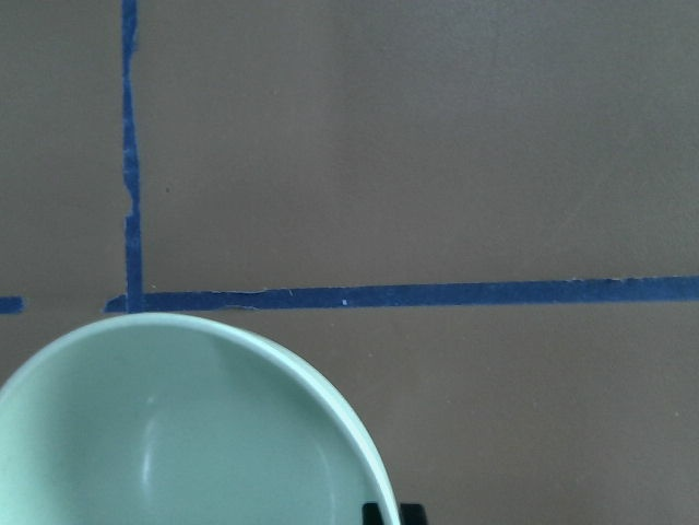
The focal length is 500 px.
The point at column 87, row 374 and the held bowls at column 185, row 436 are 4.3 centimeters apart.
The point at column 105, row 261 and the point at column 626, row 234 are 25.4 centimeters apart.
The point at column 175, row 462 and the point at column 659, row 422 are 19.5 centimeters apart.
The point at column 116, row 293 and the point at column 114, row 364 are 9.2 centimeters apart.
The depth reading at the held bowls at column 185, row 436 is 19.1 centimeters.
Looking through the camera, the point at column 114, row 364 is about 18.7 centimeters away.
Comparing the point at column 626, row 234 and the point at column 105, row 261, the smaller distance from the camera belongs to the point at column 626, row 234.
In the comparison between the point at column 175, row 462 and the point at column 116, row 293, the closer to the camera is the point at column 175, row 462.
